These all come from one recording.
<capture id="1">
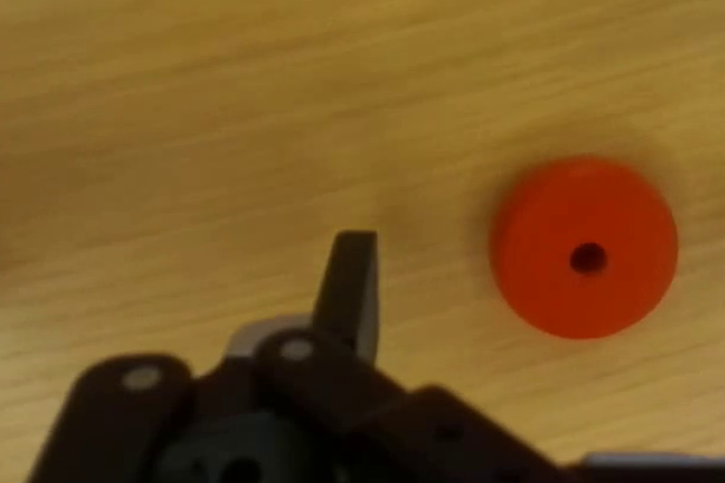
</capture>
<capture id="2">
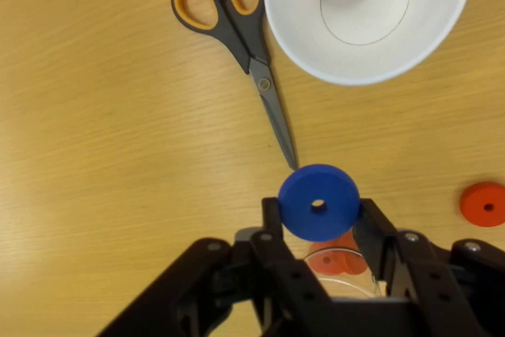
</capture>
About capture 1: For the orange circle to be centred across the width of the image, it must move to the left.
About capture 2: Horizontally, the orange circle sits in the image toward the right.
